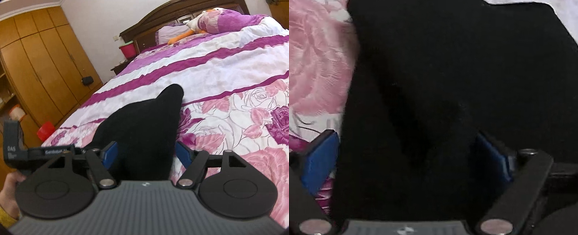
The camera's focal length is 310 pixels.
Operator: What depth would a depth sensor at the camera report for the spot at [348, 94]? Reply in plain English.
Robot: Looks like 7.2 inches.
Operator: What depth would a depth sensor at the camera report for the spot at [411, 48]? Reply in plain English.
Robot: Looks like 7.6 inches.
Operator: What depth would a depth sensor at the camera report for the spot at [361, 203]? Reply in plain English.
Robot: Looks like 5.6 inches.
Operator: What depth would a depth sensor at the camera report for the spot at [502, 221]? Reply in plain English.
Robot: Looks like 2.7 inches.
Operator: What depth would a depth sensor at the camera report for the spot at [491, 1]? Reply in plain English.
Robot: Looks like 13.3 inches.
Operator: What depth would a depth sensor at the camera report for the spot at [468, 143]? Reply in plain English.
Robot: Looks like 6.2 inches.
